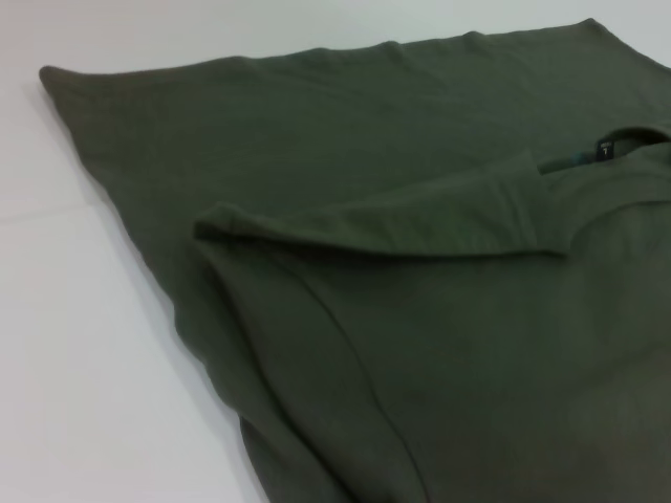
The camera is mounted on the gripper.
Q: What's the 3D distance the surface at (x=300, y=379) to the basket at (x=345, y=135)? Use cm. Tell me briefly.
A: This photo doesn't show any basket.
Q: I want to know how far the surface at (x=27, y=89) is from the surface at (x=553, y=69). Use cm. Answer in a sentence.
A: The vector from the surface at (x=27, y=89) to the surface at (x=553, y=69) has a length of 40.9 cm.
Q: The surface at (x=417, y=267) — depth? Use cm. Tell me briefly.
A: The camera depth at the surface at (x=417, y=267) is 32.8 cm.
